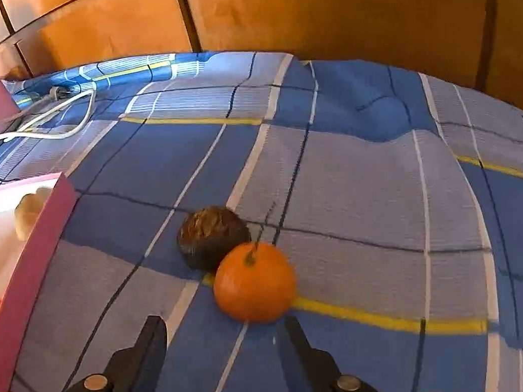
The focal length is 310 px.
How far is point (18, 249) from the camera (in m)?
0.219
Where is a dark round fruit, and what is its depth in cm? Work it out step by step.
Position in the image: (209, 233)
Opposite edges: (185, 260), (235, 213)
Size in pixels = √((235 - 185)² + (260 - 213)²) = 69 px
Physical size ≈ 3.9 cm
Distance from the camera = focal length × physical size / size in pixels = 310 × 3.9 / 69 = 17.5 cm
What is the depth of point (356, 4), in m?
0.251
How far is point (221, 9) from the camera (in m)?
0.313
